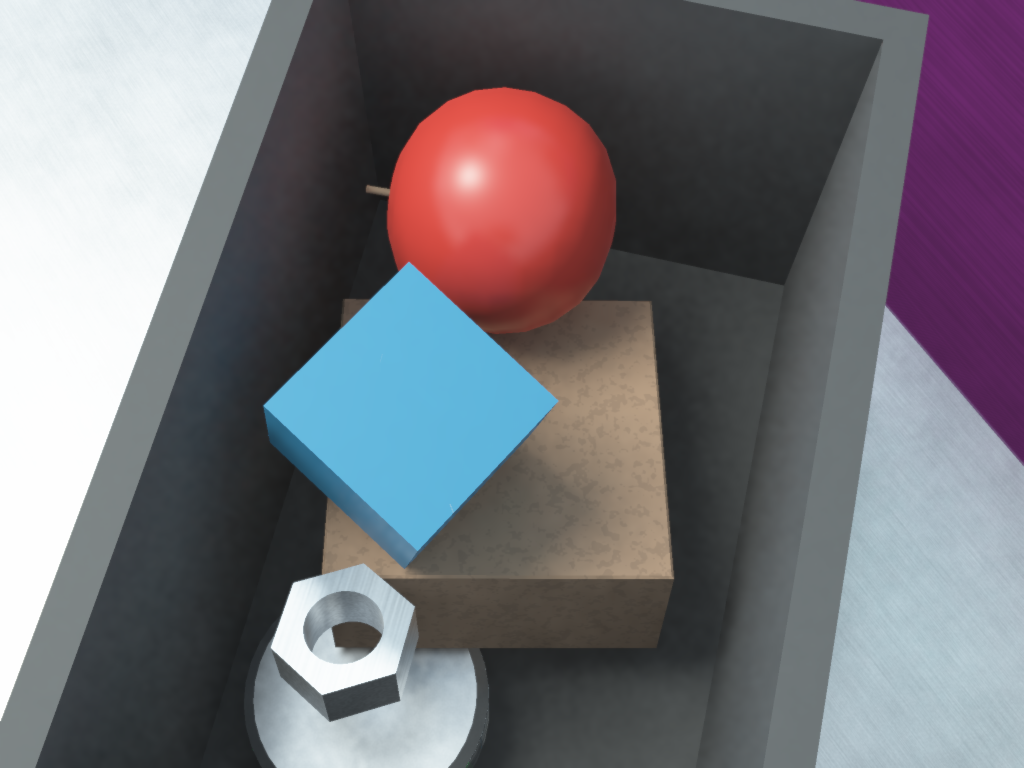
3D dist point (766,306) to the nut near (330,609):
24cm
farthest of point (766,306) and the nut near (330,609):
point (766,306)
nearer the camera, point (377,698) or point (323,147):
point (377,698)
the cube near (405,414) camera depth:
39cm
depth reading for point (830,168):
50cm
straight-line distance point (352,55) to point (724,732):
27cm
